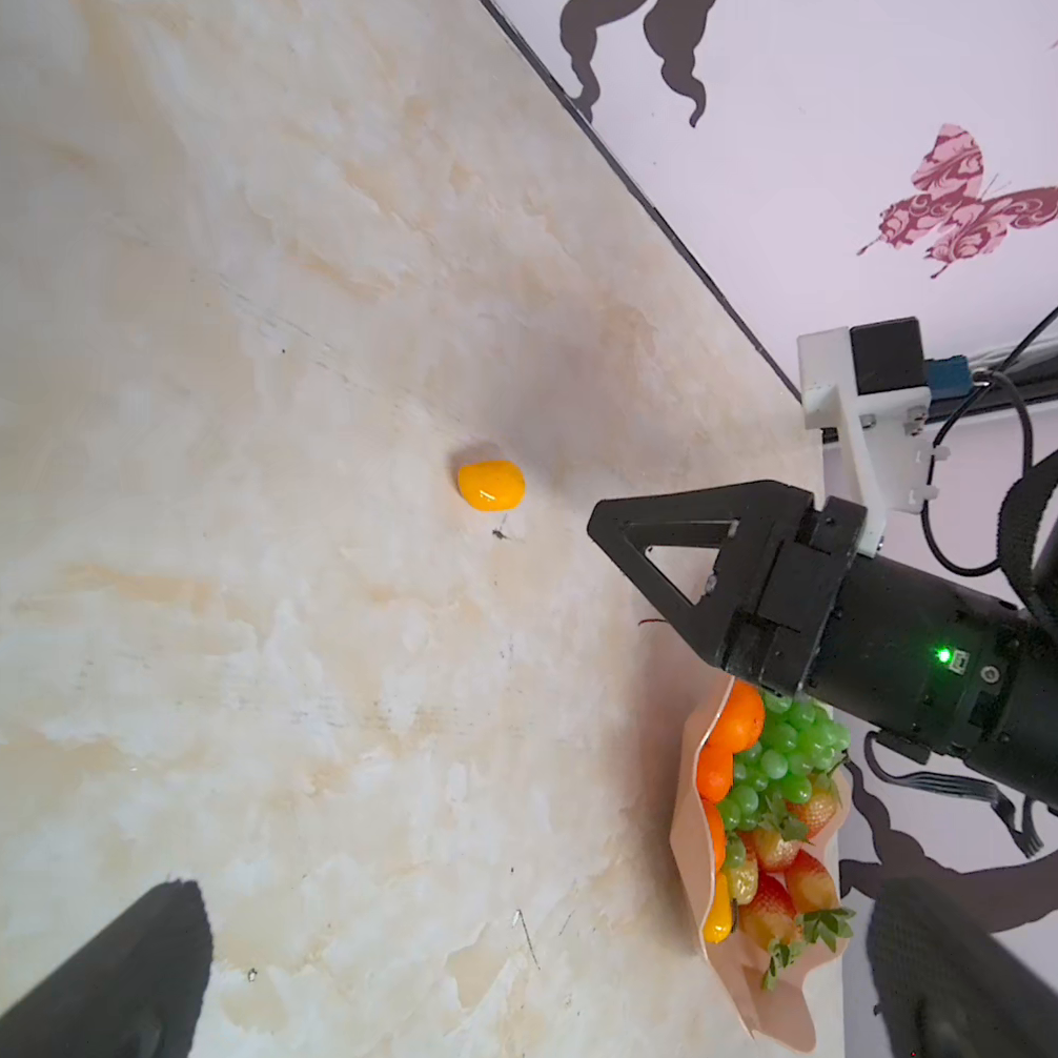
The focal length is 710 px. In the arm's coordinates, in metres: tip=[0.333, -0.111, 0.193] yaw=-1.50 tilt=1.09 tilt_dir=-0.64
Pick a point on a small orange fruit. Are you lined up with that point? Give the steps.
Small orange fruit: pixel (736, 728)
Spot straight below the gripper: (48, 823)
Error right in the picture ≈ 0.355 m
Error up in the picture ≈ 0.025 m
Picture right, in the arm's axes = (cos(yaw), sin(yaw)) = (cos(-1.50), sin(-1.50)) = (0.071, -0.997)
Picture up, in the arm's axes = (-sin(yaw), cos(yaw)) = (0.997, 0.071)
Move = error right · picture right + error up · picture up = 0.355 · (0.071, -0.997) + 0.025 · (0.997, 0.071) = (0.050, -0.352) m
Goal = tip + move = (0.333, -0.111) + (0.050, -0.352) = (0.383, -0.463) m
Length of the move = √(0.050² + (-0.352)²) = 0.356 m
Lined up (within 0.02 m)? 0.356 ≥ 0.02, so no
